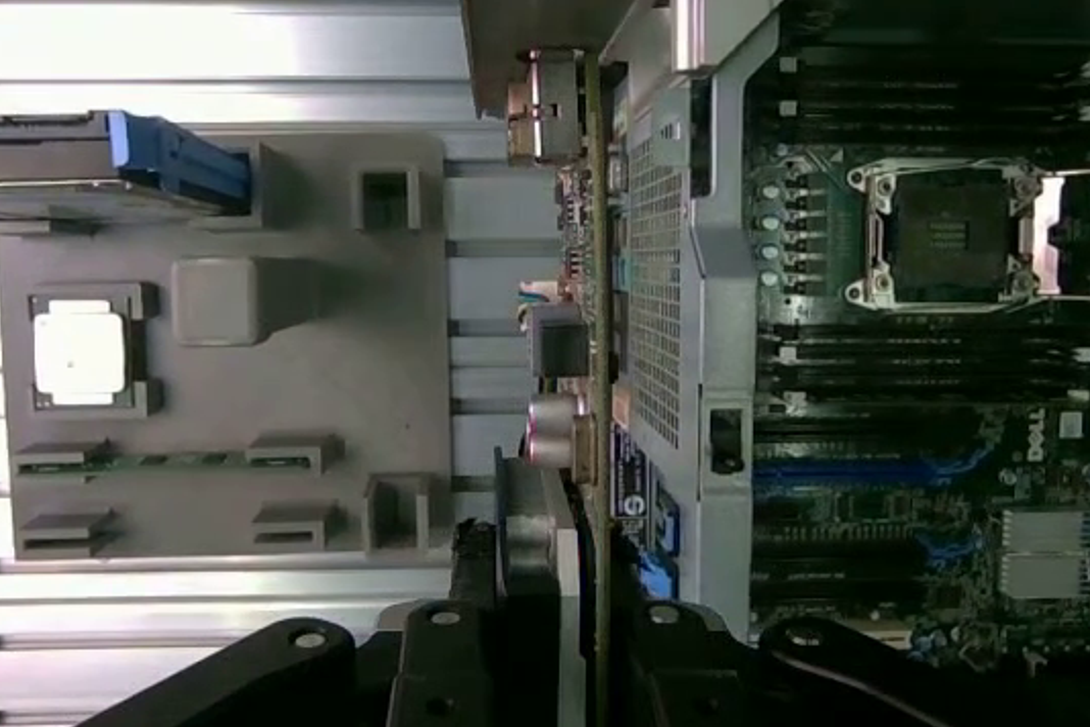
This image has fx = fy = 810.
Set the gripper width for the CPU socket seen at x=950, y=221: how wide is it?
About 8.0 centimetres, judging by the image.
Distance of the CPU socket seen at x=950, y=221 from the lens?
Around 38.9 centimetres.
